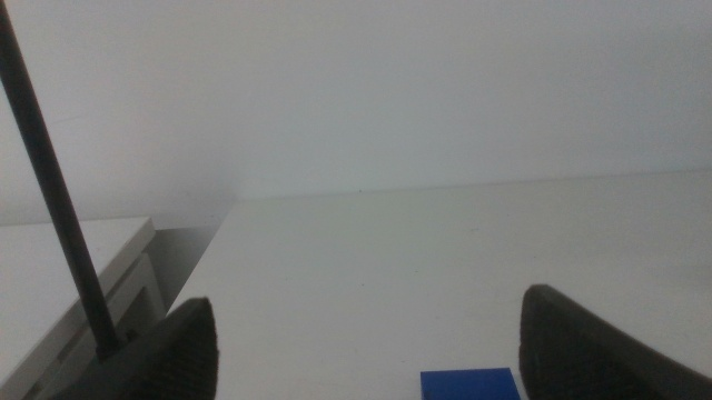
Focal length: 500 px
<question>The dark rod: how far in front of the fingers, along the direction the hand points?</question>
<answer>27.1 centimetres</answer>
<question>Left or right: where is the dark rod relative to the jaws?</question>
<answer>Left</answer>
<question>Is the dark rod higher or lower than the gripper's aim point in the wrist camera, and by what distance?</question>
<answer>2.3 centimetres up</answer>
